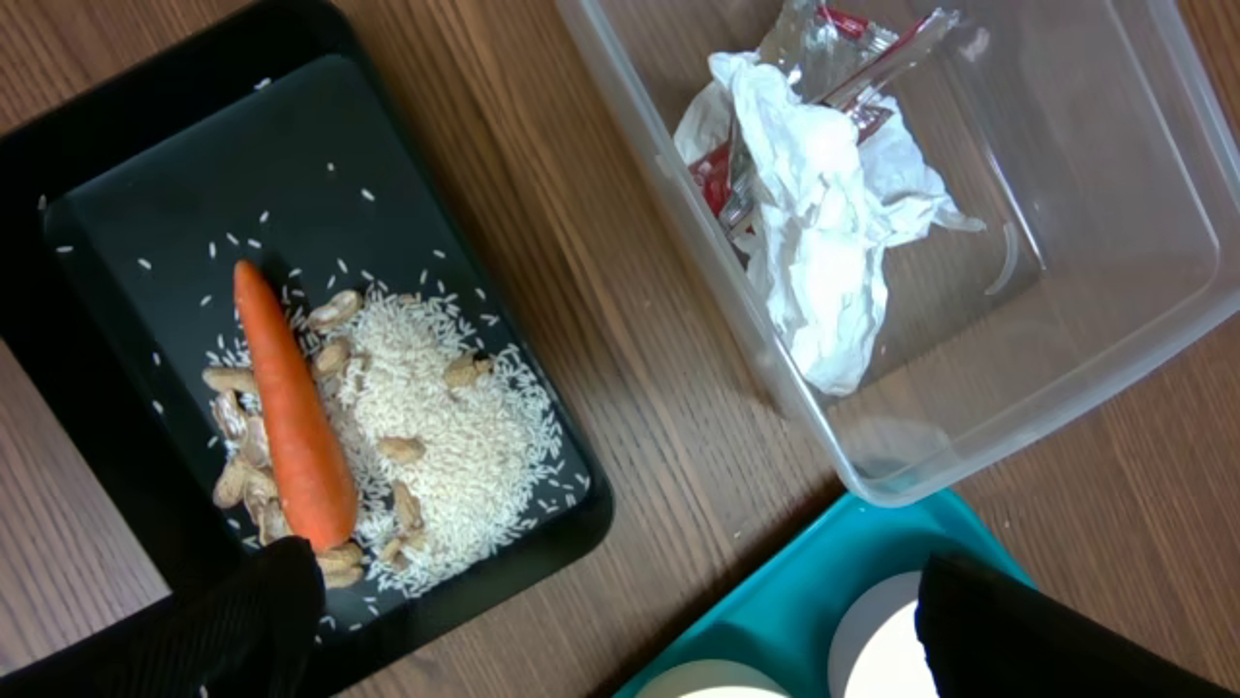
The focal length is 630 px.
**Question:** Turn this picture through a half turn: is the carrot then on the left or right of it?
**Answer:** Right

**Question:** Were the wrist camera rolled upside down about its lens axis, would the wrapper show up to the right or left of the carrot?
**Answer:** Left

